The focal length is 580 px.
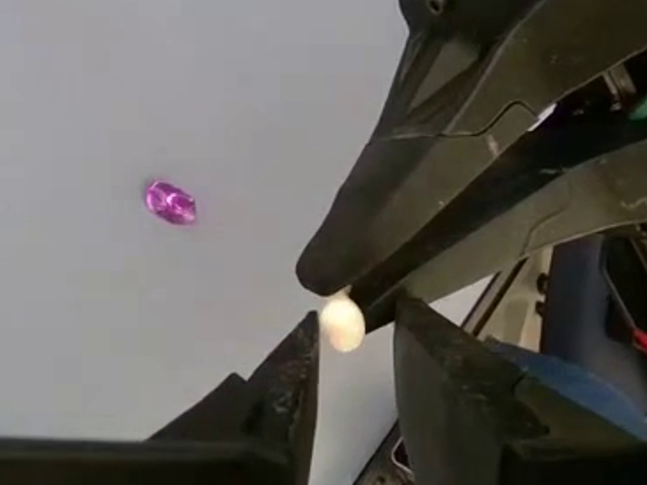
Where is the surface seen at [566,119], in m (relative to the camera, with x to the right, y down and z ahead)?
(0.055, -0.028, 0.133)

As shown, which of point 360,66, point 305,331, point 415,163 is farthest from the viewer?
point 360,66

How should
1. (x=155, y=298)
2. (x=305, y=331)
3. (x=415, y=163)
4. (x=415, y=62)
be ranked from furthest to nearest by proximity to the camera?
1. (x=155, y=298)
2. (x=415, y=62)
3. (x=415, y=163)
4. (x=305, y=331)

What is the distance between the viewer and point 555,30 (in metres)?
0.104

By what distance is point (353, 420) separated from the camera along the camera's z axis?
0.982 ft

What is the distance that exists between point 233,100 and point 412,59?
13.5cm

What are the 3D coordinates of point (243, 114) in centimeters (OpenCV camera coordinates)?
(-3.6, -5.8, 25.5)

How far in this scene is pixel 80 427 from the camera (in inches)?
8.46

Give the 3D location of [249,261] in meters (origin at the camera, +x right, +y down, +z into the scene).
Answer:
(-0.034, 0.008, 0.259)

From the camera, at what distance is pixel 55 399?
0.686 ft

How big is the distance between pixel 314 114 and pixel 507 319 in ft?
0.616

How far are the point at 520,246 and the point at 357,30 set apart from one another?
0.695ft

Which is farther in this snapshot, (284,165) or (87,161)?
(284,165)

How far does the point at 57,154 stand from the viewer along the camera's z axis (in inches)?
8.17

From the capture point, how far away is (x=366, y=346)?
304 millimetres

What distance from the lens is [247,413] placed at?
0.204 ft

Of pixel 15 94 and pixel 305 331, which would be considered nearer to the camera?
pixel 305 331

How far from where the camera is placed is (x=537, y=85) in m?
0.108

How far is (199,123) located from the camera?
0.796 ft

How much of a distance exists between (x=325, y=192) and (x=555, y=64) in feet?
0.600

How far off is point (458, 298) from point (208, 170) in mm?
177

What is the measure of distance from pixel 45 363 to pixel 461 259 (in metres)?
0.165

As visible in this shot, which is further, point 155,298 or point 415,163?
point 155,298
